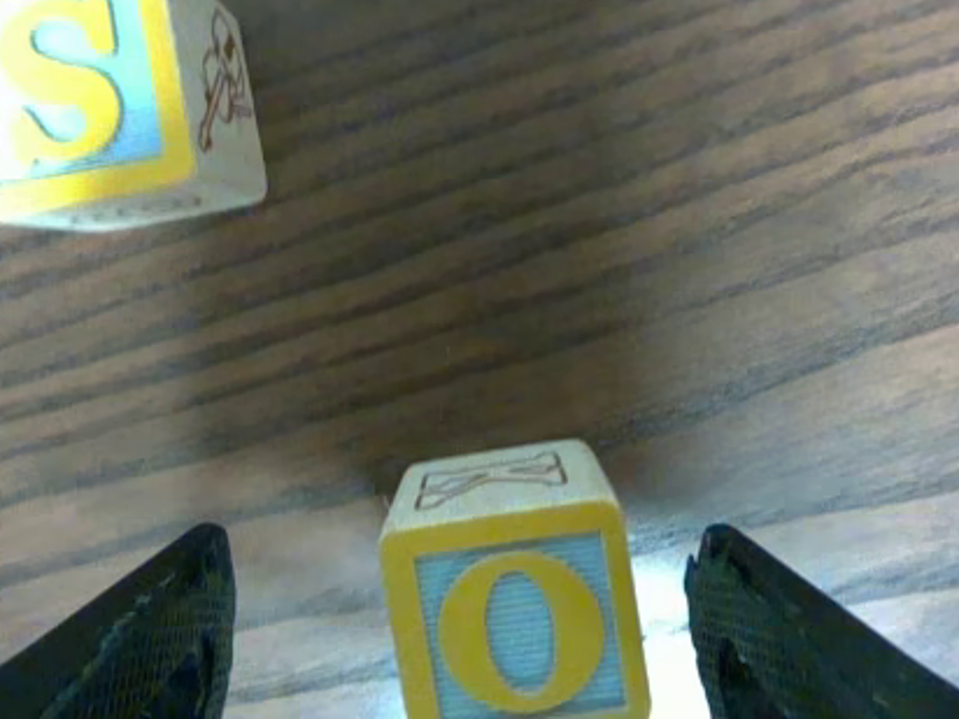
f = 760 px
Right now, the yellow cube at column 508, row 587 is 0.4 in from the gripper tips.
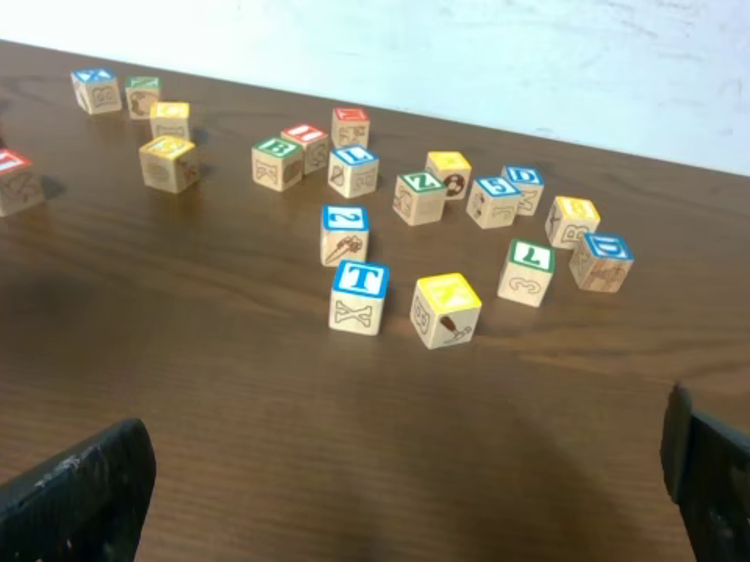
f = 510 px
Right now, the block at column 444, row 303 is 7.5 in from the gripper tips.
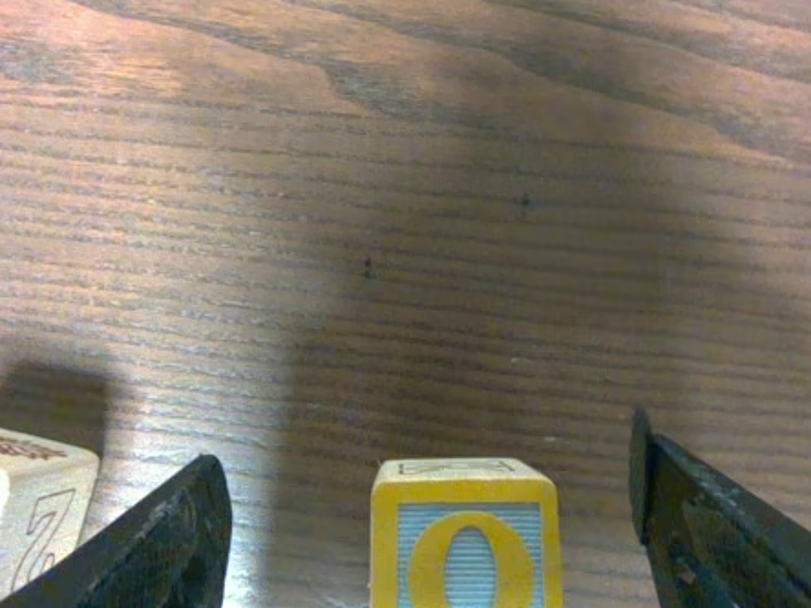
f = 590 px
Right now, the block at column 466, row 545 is 0.4 in from the gripper tips.
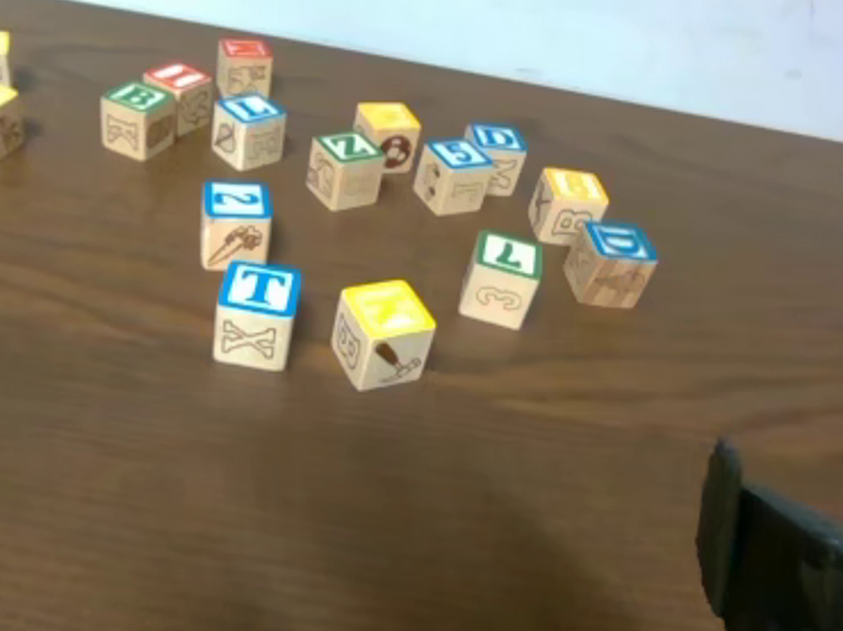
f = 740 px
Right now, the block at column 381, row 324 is 7.5 in from the gripper tips.
